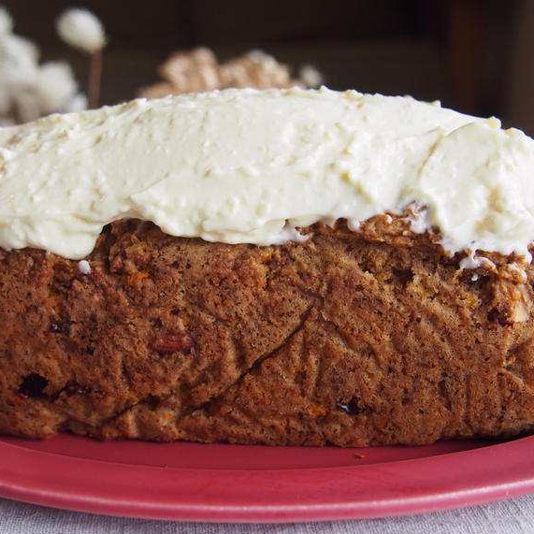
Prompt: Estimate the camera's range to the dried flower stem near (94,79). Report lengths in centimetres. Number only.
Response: 42.0

